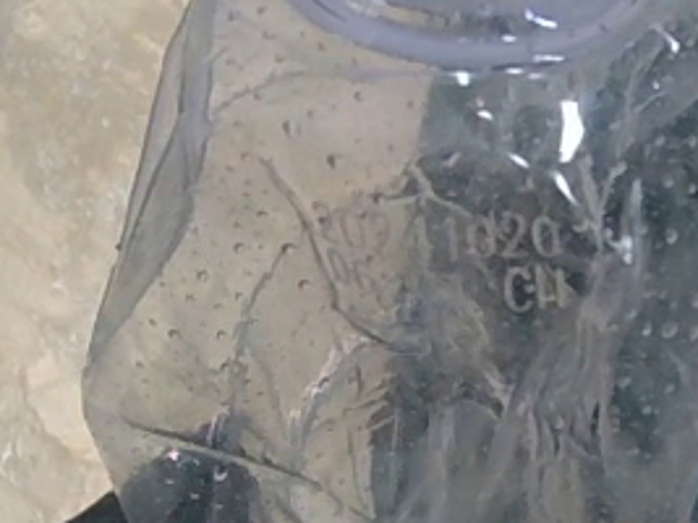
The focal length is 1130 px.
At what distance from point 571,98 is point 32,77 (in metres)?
0.426

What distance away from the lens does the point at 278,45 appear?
0.082m

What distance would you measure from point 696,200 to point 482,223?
0.061 ft

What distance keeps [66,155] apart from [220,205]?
39.2 centimetres

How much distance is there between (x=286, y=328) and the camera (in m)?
0.083

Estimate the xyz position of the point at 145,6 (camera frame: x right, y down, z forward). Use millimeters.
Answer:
(-90, -115, 522)

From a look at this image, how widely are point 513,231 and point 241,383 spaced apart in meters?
0.023

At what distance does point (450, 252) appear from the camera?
7.9 centimetres

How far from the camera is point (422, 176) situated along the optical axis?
0.079m

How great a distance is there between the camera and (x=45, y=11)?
1.626 feet

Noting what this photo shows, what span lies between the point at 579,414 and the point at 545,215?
15mm

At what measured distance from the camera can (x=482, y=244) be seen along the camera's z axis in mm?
79

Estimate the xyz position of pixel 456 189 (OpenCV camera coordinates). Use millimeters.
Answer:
(8, -5, 78)

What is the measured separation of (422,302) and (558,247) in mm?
10

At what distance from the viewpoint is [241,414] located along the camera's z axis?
0.086 m

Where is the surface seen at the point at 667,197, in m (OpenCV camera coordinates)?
(0.024, -0.005, 0.083)

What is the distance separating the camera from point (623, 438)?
8.5 cm

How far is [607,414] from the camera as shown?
84 millimetres
